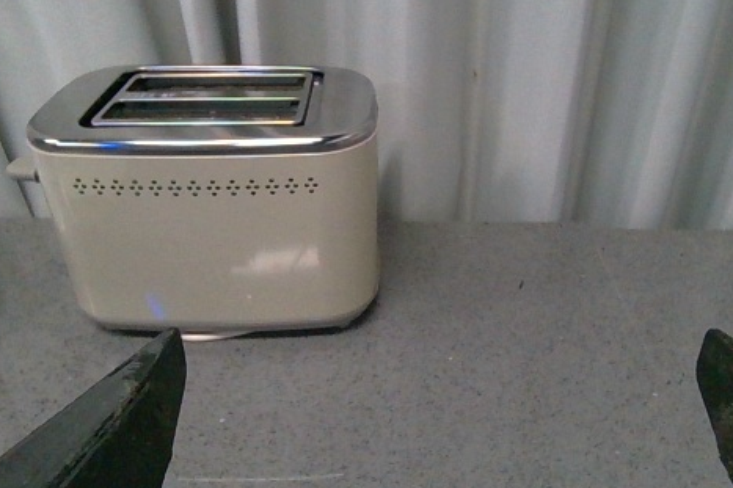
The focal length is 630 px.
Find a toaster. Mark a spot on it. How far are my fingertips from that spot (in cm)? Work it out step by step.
Where the fingertips would meet: pixel (426, 345), depth ≈ 10.0 cm
Toaster: pixel (211, 190), depth ≈ 43.1 cm
Forward = object depth - fingertip depth = 43.1 - 10.0 = 33.1 cm
Right of the fingertips ≈ -12.3 cm
Down from the fingertips ≈ -3.3 cm
Straight-line distance = sqrt(forward^2 + right^2 + down^2) = sqrt(33.1^2 + (-12.3)^2 + (-3.3)^2) = 35.5 cm
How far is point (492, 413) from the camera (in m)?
0.443
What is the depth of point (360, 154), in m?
0.440
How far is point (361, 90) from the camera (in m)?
0.498
